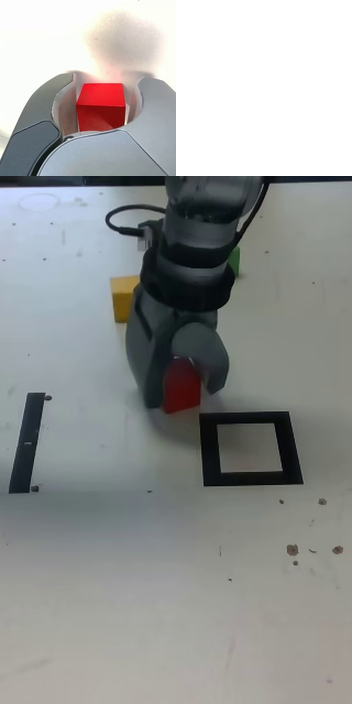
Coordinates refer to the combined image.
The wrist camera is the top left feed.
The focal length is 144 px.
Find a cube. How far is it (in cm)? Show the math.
Location: (101, 105)
Endpoints: (76, 107), (125, 107)
Size in pixels = 125 - 76 = 49 px
Physical size ≈ 3.9 cm
Distance from the camera = focal length · physical size / size in pixels = 144 · 3.9 / 49 = 11.5 cm
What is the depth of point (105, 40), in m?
0.130
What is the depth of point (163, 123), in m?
0.063
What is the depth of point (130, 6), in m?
0.113
